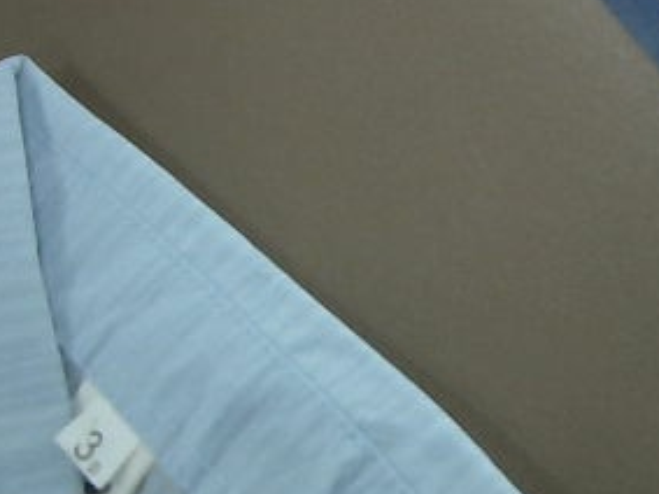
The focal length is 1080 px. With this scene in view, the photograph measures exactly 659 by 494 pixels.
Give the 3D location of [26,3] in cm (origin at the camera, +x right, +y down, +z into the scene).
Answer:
(-7.7, -6.2, 28.4)

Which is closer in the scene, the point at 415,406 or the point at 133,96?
the point at 415,406

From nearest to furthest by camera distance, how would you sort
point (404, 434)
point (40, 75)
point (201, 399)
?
1. point (404, 434)
2. point (201, 399)
3. point (40, 75)

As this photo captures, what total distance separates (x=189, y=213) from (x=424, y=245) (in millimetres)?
53

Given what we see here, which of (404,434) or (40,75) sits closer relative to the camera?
(404,434)

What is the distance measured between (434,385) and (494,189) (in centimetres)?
4.0

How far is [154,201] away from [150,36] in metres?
0.047

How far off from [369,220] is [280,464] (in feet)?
0.166

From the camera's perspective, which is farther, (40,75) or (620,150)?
(40,75)

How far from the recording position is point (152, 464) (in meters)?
0.218

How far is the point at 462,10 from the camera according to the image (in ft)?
0.747

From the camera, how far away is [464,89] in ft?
0.722

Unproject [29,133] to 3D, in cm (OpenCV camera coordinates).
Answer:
(-6.8, -2.6, 25.8)

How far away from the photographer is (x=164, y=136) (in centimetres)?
25.0

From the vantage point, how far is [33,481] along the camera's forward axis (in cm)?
22.9

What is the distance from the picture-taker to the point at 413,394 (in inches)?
7.76

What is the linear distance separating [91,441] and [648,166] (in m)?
0.123

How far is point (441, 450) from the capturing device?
0.625 ft

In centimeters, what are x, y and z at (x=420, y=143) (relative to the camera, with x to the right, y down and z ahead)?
(1.9, -2.1, 22.0)

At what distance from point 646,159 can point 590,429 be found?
2.05 inches

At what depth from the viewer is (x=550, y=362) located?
19.2 cm

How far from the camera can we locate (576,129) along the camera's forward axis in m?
0.206

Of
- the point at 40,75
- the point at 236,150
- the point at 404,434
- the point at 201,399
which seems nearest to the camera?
the point at 404,434
